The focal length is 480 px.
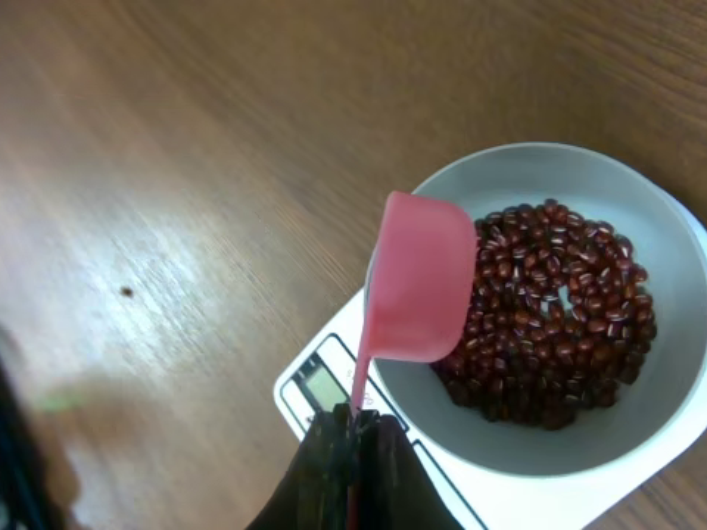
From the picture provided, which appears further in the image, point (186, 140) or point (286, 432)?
point (186, 140)

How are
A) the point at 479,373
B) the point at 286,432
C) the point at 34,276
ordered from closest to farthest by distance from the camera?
the point at 479,373
the point at 286,432
the point at 34,276

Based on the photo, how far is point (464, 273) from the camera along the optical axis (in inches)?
4.38

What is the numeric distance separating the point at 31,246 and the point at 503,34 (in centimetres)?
43.7

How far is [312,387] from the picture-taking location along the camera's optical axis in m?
0.275

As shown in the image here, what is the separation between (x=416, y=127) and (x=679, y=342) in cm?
18.9

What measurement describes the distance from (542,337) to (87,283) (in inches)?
14.38

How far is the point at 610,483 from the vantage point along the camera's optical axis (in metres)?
0.200

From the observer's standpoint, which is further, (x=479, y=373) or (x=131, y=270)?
(x=131, y=270)

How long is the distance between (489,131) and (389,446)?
236mm

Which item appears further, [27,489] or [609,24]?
[27,489]

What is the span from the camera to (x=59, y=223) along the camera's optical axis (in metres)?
0.434

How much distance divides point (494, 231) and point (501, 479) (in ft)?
0.375

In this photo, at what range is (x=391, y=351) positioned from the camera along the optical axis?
10.9cm

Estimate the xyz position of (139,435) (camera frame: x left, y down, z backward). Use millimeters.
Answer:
(156, 124, -352)

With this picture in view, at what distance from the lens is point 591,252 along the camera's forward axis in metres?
0.193

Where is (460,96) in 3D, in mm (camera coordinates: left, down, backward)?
(-64, -101, -285)

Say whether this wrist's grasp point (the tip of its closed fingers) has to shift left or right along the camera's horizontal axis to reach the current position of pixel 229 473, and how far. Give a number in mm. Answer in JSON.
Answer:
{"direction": "left", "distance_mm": 83}

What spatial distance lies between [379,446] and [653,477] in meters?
0.203

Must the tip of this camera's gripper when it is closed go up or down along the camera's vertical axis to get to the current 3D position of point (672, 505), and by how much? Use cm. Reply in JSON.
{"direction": "down", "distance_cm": 7.3}

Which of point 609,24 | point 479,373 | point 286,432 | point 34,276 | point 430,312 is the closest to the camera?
point 430,312

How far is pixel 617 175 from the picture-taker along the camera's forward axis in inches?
6.48

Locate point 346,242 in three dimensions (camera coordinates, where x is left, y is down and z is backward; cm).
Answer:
(0.4, -1.4, -30.2)

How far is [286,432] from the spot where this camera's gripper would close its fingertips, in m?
0.220

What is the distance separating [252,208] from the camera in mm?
339

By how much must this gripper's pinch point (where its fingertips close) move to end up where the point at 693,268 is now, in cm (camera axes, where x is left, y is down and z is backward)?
(-10.7, -3.3, -5.6)

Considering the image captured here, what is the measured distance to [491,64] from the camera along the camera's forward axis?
0.280 metres
